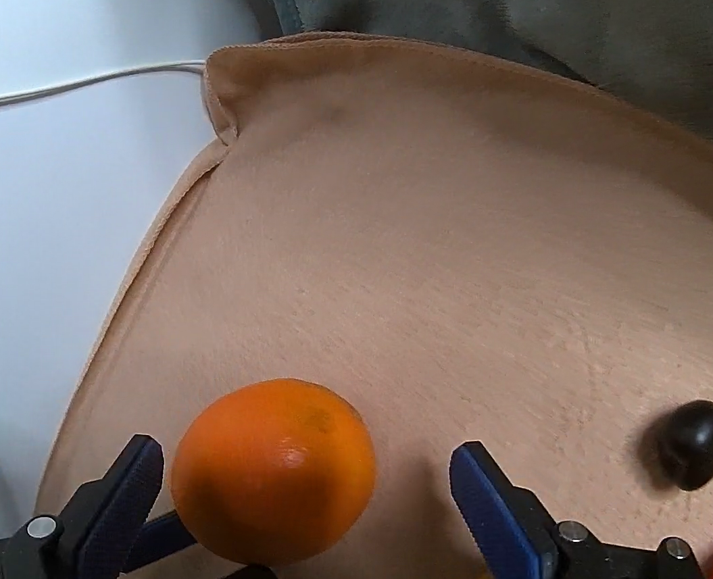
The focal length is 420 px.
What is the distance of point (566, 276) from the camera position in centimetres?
13.3

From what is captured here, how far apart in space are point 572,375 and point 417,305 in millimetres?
62

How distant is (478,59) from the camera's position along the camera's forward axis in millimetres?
156

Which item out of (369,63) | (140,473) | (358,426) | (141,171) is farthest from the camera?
(141,171)

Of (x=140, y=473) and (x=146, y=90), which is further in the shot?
(x=146, y=90)

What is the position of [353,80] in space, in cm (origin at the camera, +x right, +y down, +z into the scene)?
(0.1, -10.5, 19.1)

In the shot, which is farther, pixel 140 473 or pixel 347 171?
pixel 347 171

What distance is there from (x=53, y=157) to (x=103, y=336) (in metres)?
0.115

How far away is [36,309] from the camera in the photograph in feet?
0.595

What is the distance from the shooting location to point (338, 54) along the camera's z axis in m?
0.180

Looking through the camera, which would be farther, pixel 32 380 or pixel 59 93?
pixel 32 380

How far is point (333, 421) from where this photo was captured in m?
0.121

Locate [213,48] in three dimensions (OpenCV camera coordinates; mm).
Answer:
(-75, -140, 199)

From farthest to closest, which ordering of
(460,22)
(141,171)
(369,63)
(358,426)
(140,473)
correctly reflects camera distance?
(141,171)
(369,63)
(460,22)
(358,426)
(140,473)

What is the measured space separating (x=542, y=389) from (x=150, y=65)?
231 millimetres

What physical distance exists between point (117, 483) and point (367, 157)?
0.525 feet

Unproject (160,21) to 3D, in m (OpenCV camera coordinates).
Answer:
(-0.096, -0.145, 0.168)

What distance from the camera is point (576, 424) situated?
11.7cm

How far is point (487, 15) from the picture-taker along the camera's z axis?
14.2 cm

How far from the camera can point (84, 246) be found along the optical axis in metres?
0.194

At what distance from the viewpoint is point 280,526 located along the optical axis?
0.348ft

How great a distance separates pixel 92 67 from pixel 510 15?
191mm

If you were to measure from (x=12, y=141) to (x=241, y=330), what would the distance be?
0.149 m
